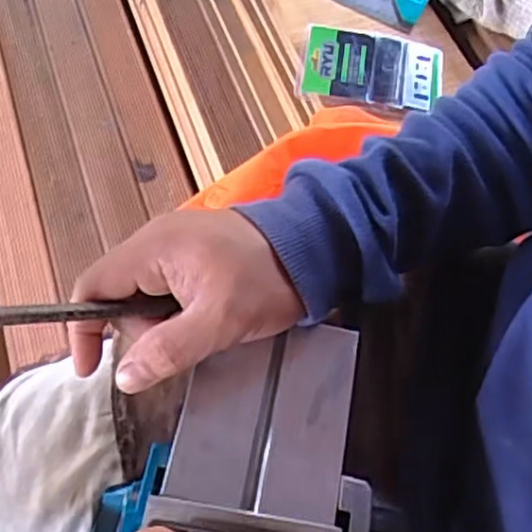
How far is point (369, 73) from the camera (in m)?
0.712
